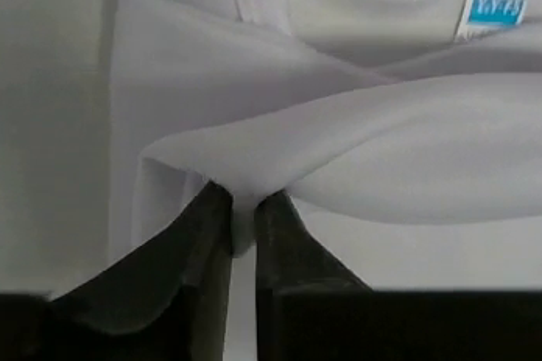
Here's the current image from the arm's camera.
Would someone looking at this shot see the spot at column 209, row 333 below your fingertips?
Yes.
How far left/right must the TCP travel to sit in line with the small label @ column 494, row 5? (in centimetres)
Relative to the jaws, the side-to-side position of the small label @ column 494, row 5 is 8.2 cm to the right.
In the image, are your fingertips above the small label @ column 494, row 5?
No.
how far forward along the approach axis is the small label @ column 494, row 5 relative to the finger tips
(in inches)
Looking down the gripper's axis, the fingertips are behind the small label @ column 494, row 5 by 3.2 in.
